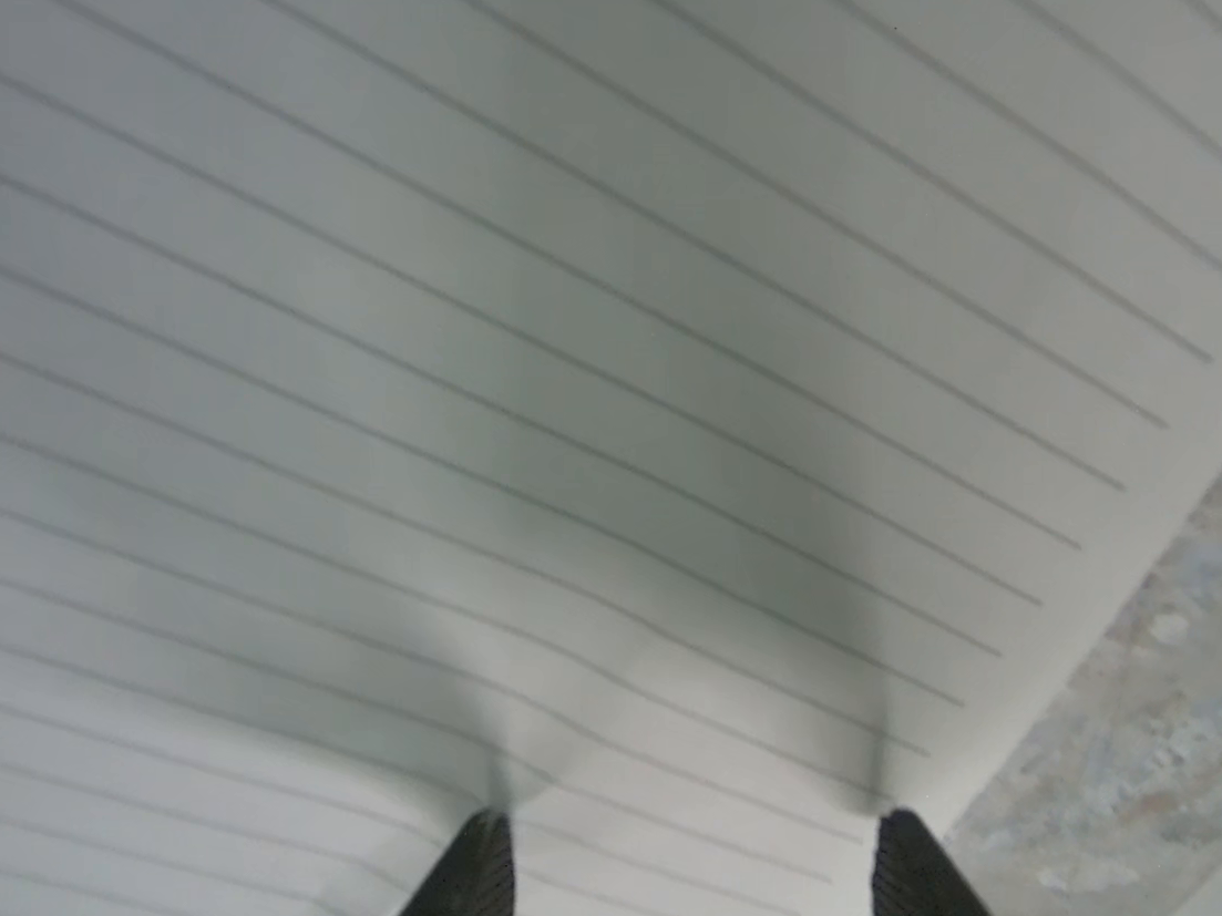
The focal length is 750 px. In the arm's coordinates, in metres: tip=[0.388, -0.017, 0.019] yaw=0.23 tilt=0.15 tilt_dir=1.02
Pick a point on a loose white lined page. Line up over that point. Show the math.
Loose white lined page: at (561, 257)
Where the gripper would land: (684, 763)
Offset right in the image ≈ -0.013 m
Offset up in the image ≈ 0.068 m
Image right, in the arm's axes = (cos(yaw), sin(yaw)) = (cos(0.23), sin(0.23)) = (0.974, 0.228)
Image up, in the arm's axes = (-sin(yaw), cos(yaw)) = (-0.228, 0.974)
Move = offset right × image right + offset up × image up = -0.013 × (0.974, 0.228) + 0.068 × (-0.228, 0.974) = (-0.028, 0.063) m
Goal = tip + move = (0.388, -0.017) + (-0.028, 0.063) = (0.360, 0.046) m
Length of the move = √((-0.028)² + 0.063²) = 0.069 m
Lined up before moving (within 0.02 m)? 0.069 ≥ 0.02, so no
